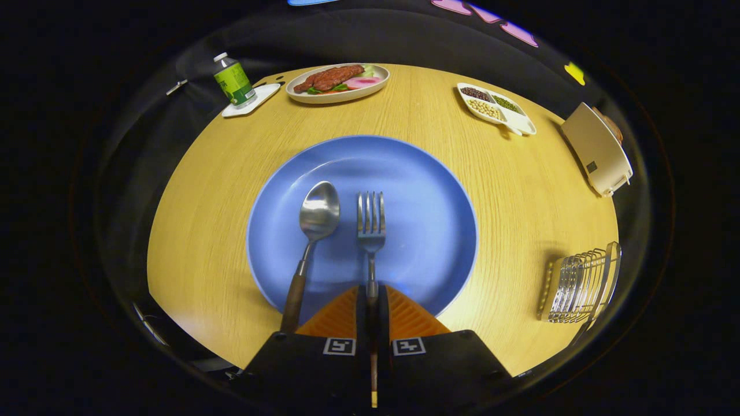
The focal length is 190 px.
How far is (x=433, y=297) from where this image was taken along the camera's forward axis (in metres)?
0.138

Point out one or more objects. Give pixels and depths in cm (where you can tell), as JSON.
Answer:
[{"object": "spoon", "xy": [317, 216], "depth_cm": 16.3}, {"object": "blue plate", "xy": [428, 190], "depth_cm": 17.8}, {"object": "green-labelled bottle", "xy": [234, 81]}, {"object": "steel fork", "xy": [370, 222]}, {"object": "wire cutlery holder", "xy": [581, 286]}, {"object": "beige box-like appliance", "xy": [598, 149]}]

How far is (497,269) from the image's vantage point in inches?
6.00

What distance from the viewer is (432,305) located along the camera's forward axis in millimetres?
131

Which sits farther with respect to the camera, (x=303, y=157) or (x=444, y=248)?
(x=303, y=157)

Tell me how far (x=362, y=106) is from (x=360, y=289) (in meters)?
0.291

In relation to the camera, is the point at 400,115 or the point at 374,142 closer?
the point at 374,142

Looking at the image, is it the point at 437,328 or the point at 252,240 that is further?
the point at 252,240

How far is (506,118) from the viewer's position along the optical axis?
0.228 m

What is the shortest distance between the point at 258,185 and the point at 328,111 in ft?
0.571

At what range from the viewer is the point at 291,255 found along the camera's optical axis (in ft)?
0.511

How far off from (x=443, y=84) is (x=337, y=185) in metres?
0.365

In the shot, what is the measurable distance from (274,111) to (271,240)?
0.297 meters

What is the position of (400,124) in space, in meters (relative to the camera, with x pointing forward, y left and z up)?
(0.233, -0.034, 0.145)

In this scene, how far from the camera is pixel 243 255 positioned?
164 mm

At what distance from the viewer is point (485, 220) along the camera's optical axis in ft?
0.569

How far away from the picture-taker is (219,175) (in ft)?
0.695

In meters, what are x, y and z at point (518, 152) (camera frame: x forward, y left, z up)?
(0.213, -0.219, 0.111)
